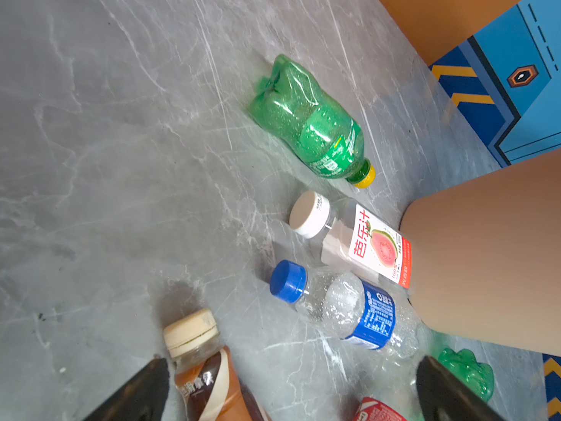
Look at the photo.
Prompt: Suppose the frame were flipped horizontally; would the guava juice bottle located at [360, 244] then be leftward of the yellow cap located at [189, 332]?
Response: yes

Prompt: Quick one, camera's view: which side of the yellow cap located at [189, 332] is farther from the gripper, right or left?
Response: left

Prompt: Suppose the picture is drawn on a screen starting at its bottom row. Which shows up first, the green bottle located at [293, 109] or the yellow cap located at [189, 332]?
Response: the yellow cap

